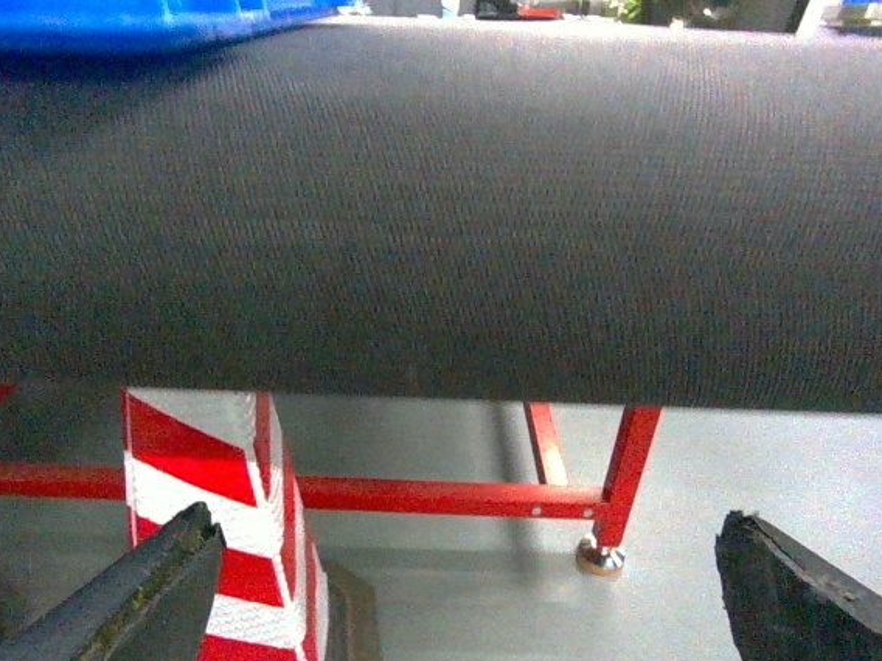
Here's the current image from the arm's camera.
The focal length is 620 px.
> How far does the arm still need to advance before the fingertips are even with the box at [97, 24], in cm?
6.7
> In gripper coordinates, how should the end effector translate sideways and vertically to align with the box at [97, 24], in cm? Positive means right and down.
(-7.4, -7.1)
